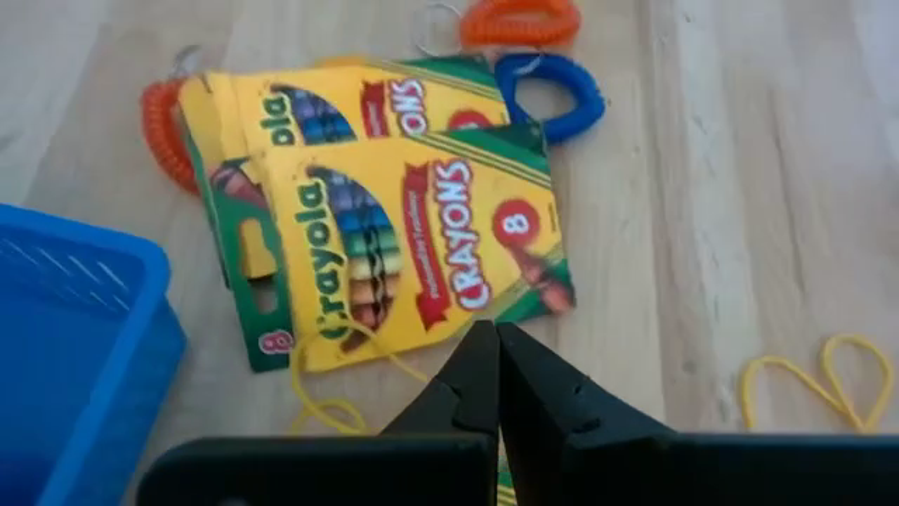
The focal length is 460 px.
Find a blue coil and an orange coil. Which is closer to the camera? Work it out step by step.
Blue coil: pixel (554, 96), depth ≈ 20.6 cm
Orange coil: pixel (166, 127), depth ≈ 16.0 cm
Comparison: 16.0 < 20.6
Closer: orange coil
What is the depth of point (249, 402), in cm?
14.6
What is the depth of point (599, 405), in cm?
6.5
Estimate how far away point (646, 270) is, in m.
0.187
